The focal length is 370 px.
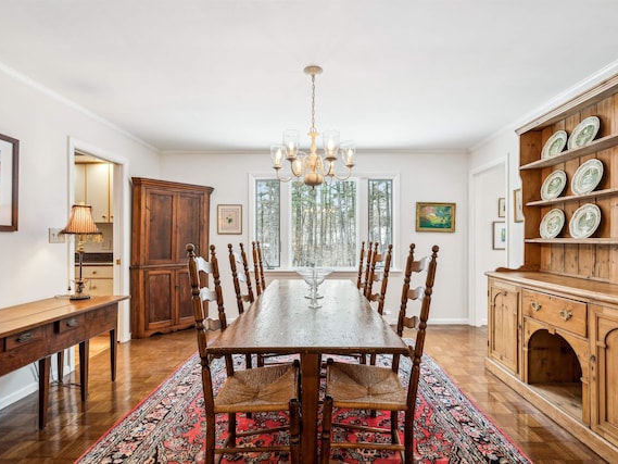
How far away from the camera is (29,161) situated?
2950 mm

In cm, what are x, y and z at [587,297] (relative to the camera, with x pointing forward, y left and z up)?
(210, -162, -38)

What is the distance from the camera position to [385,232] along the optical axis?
17.2ft

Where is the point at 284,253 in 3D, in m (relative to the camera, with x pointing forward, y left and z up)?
(5.23, 0.35, -0.30)

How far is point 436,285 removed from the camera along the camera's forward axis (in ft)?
16.8

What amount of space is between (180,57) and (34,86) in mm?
1370

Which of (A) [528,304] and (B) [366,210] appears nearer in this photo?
(A) [528,304]

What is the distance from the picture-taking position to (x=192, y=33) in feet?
7.30

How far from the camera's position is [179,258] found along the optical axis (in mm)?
4855

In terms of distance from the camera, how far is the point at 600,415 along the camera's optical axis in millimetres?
1979

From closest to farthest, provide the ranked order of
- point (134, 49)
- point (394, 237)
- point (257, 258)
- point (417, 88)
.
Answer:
point (134, 49)
point (417, 88)
point (257, 258)
point (394, 237)

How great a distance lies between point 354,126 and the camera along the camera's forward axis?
403 centimetres

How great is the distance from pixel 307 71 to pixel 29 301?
8.90ft

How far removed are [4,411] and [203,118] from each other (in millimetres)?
2861

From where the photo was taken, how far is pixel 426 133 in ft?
14.0

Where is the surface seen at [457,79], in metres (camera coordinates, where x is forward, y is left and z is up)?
(2.82, -1.15, 1.17)

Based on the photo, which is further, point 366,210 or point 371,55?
point 366,210

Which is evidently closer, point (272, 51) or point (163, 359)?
point (272, 51)

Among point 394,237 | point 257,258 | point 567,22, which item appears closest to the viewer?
point 567,22

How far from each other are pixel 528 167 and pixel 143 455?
11.4 feet

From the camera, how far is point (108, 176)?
475 cm

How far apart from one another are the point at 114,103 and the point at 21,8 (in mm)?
1446

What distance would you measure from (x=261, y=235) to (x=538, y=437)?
3.94 m
